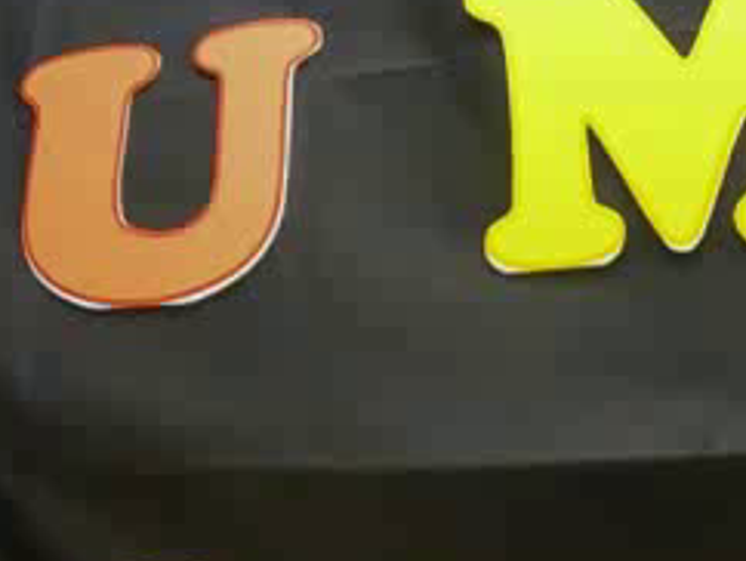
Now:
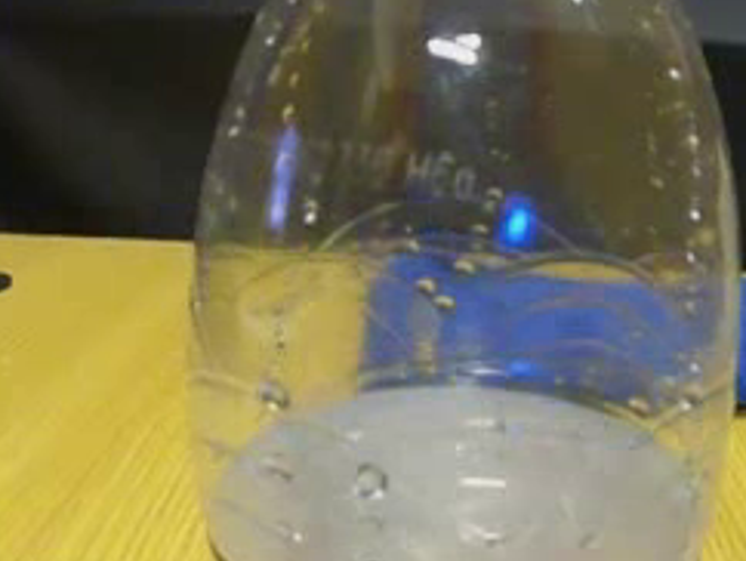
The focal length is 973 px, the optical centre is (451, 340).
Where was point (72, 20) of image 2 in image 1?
[93, 459]
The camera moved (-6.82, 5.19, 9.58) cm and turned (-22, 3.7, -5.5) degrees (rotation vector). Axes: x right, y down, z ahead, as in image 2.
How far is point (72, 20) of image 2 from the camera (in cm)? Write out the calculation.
Match in image 1: (93, 459)
Lens distortion: too large to triangulate
Depth by eye ≈ 62.4 cm
